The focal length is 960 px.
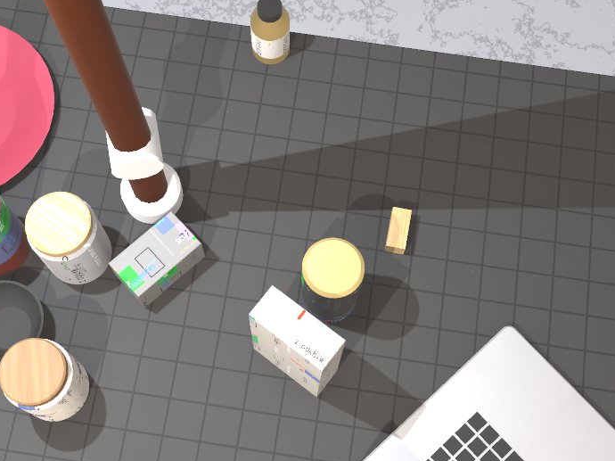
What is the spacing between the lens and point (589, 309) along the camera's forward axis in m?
1.124

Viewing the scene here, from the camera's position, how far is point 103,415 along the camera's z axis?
107.3cm

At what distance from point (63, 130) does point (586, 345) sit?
676mm

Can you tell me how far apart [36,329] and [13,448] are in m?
0.132

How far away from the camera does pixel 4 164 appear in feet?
3.772

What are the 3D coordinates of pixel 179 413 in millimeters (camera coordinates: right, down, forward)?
(-143, 205, 1076)

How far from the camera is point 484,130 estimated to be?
1.192 meters

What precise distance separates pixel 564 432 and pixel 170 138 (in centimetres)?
57.5

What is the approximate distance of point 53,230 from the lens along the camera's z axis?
1.013 metres

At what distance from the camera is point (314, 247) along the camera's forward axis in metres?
1.012

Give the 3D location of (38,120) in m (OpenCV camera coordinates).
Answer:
(-0.329, -0.134, 1.166)

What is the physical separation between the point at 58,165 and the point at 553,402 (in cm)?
64.5

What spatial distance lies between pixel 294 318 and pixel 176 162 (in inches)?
12.72

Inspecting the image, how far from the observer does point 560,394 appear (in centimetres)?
108.0

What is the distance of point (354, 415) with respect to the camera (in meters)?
1.080

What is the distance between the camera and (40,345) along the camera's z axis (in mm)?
981

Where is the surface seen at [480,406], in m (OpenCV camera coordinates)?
(0.193, 0.195, 1.074)
